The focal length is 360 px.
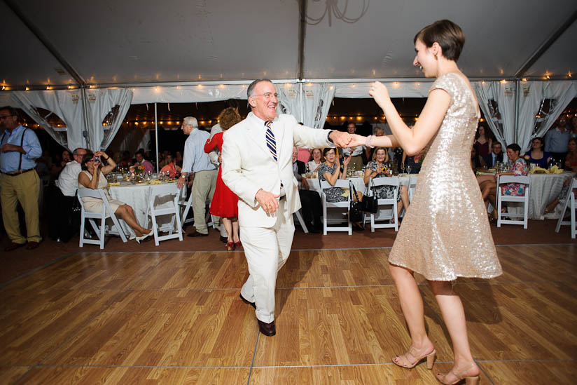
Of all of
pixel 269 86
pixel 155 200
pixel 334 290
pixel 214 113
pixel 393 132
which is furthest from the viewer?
pixel 214 113

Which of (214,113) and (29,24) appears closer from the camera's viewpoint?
(29,24)

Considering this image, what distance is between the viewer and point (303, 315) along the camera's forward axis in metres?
2.71

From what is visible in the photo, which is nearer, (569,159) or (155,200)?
(155,200)

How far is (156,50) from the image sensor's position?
22.0 feet

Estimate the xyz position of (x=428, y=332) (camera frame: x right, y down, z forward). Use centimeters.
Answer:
(93, 93, 241)

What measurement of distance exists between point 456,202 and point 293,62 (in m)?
6.01

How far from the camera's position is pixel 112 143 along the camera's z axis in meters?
11.4

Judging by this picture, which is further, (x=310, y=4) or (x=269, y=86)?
(x=310, y=4)

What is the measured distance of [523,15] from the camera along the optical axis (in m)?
6.11

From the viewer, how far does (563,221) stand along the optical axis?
5.42m

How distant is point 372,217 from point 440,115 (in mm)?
4125

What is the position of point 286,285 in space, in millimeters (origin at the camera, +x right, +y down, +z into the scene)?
(-23, 857, 3326)

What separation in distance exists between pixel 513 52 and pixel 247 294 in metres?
7.08

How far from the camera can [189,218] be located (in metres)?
6.65

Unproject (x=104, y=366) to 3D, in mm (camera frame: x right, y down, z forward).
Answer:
(-1090, 1030, 2146)

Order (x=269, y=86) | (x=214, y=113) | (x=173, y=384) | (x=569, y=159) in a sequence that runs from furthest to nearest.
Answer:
(x=214, y=113)
(x=569, y=159)
(x=269, y=86)
(x=173, y=384)

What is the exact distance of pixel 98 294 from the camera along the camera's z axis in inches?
128

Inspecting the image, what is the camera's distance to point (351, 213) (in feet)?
15.9

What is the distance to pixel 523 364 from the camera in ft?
6.68

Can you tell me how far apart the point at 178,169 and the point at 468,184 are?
6.41 metres

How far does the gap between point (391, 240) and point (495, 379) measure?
3081mm

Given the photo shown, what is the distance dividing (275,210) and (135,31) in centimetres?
567
